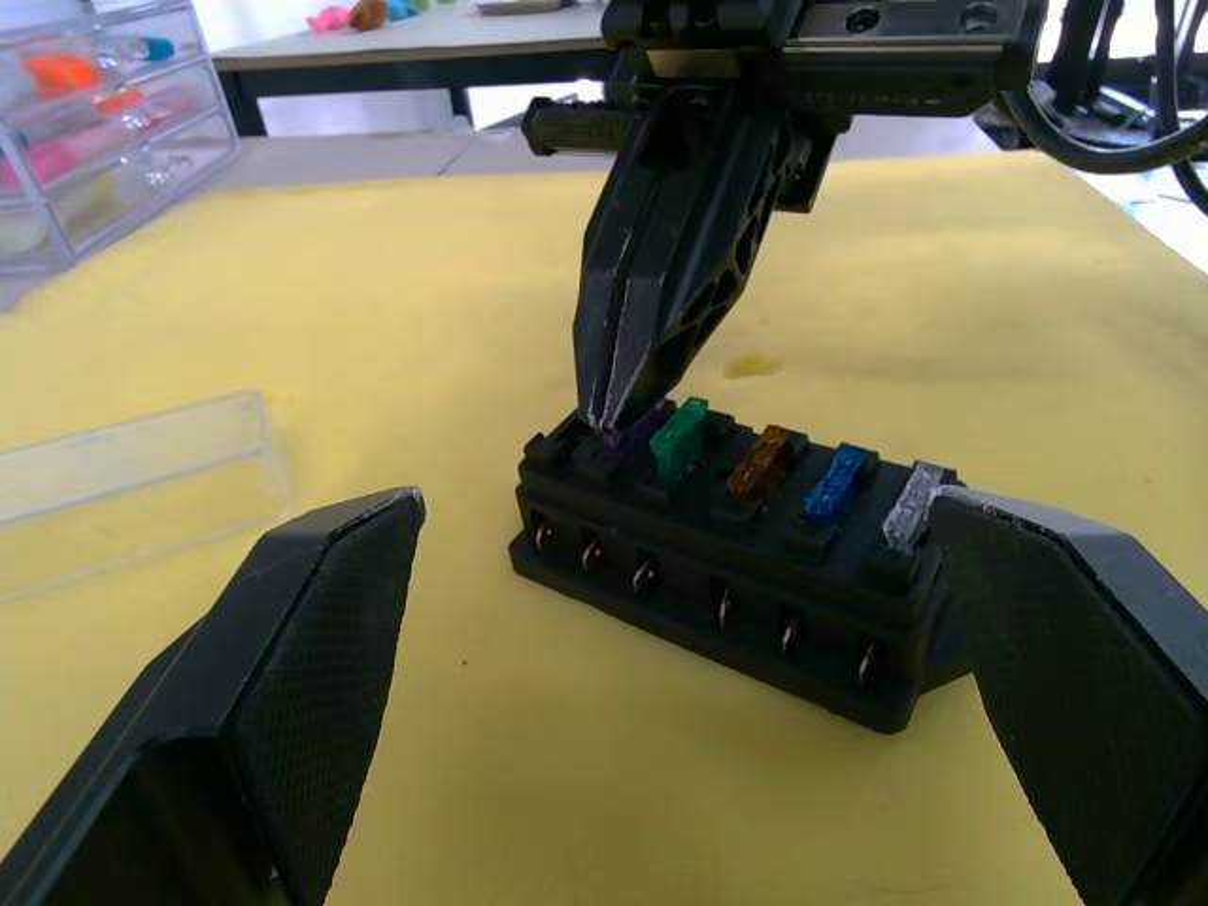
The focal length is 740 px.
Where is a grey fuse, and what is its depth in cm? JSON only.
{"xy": [910, 503], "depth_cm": 14.2}
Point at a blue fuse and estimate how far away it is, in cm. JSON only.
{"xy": [840, 484], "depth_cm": 14.9}
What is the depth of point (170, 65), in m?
0.550
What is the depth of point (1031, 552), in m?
0.078
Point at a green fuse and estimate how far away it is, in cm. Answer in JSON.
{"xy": [680, 431], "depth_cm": 16.3}
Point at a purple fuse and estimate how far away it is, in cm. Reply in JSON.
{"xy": [633, 440], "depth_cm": 16.9}
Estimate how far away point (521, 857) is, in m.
0.125
